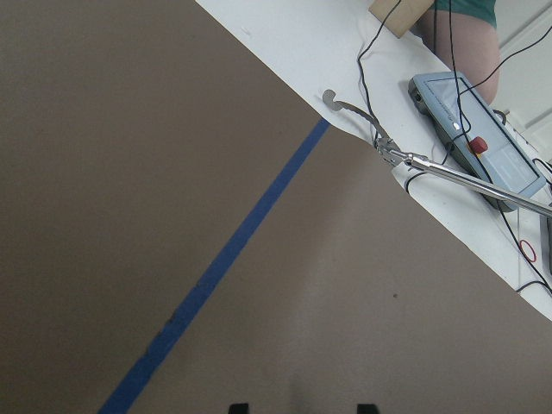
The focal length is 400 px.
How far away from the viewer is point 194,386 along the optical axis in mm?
196

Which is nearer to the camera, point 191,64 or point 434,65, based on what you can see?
point 191,64

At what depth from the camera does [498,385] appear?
0.31 metres

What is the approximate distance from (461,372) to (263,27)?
1.690 ft

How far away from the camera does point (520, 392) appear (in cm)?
32.5

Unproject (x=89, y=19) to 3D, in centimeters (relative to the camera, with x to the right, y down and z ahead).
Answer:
(-13.1, -13.3, 27.9)

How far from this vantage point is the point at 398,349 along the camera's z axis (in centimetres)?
27.8

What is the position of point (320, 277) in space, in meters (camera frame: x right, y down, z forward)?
(0.030, 0.046, 0.273)

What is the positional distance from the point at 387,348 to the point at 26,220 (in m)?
0.23

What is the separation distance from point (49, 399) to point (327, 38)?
2.173 ft

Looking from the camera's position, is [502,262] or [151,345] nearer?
[151,345]

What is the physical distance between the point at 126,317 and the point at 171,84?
172 millimetres

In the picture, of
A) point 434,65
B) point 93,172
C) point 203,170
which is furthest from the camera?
point 434,65

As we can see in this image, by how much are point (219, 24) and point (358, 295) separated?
0.855ft

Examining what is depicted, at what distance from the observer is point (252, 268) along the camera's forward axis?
0.25 m

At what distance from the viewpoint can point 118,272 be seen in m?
0.20

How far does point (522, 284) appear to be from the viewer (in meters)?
0.63

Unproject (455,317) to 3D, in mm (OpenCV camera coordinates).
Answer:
(147, 89, 329)

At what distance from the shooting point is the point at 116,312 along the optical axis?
194mm

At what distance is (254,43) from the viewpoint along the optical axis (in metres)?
0.56

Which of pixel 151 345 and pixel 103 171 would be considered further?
pixel 103 171

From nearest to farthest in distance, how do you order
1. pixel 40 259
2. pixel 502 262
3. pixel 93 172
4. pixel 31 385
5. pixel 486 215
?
pixel 31 385
pixel 40 259
pixel 93 172
pixel 502 262
pixel 486 215

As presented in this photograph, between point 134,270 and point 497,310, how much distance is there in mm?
321
